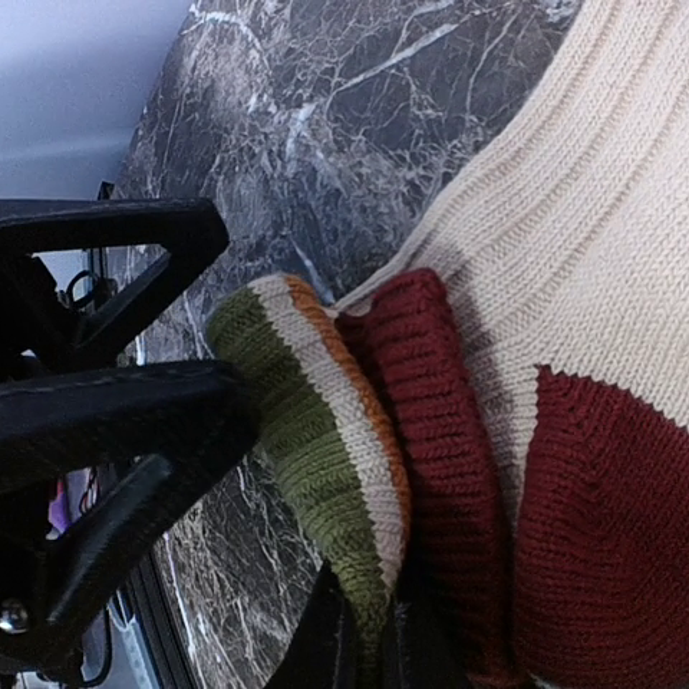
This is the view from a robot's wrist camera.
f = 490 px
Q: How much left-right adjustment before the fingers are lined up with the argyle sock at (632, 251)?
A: Right by 39 millimetres.
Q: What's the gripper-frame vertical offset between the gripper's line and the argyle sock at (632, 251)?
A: Up by 72 millimetres.
